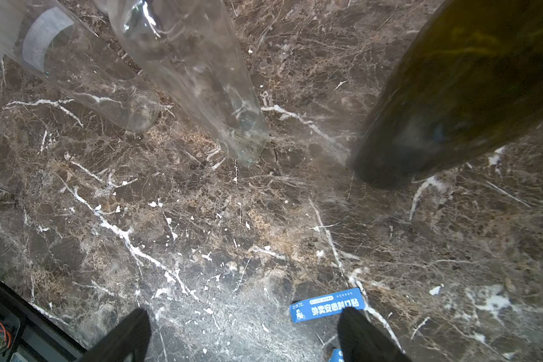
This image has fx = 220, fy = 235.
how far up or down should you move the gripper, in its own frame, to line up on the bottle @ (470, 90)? up by 8.3 cm
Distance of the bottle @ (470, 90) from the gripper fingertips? 13.7 cm
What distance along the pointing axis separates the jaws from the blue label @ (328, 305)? 10.5 cm
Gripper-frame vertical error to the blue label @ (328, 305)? down by 12.4 cm
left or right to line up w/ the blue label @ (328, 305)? right
